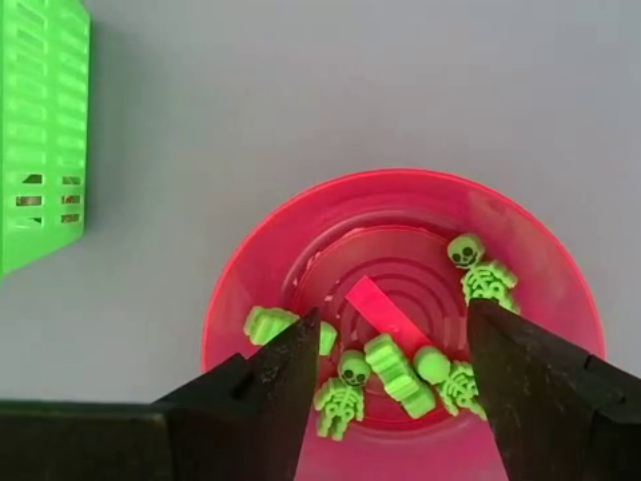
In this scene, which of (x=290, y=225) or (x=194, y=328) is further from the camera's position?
(x=194, y=328)

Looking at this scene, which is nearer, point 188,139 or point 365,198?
point 365,198

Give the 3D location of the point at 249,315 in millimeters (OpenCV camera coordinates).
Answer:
(-24, 26, 148)

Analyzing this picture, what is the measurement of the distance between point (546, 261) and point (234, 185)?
116mm

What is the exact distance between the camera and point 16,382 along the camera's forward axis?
0.629 feet

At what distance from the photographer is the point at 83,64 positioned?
0.548ft

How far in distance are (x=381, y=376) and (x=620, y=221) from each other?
4.27 inches

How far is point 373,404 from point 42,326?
0.143 meters

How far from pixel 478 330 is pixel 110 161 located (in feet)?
0.509

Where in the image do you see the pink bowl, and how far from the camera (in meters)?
[315, 227], 0.156 meters

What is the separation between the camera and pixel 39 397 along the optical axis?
0.629ft

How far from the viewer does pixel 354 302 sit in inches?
6.54

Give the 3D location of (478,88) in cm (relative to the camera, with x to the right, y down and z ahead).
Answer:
(6.0, -5.7, 15.9)

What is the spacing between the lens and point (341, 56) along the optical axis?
0.538 ft

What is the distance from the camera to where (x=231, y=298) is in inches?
5.37

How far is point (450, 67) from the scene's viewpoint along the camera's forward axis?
6.30 inches

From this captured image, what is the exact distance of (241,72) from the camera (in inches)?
6.65

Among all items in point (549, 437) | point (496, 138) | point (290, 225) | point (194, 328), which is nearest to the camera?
point (549, 437)
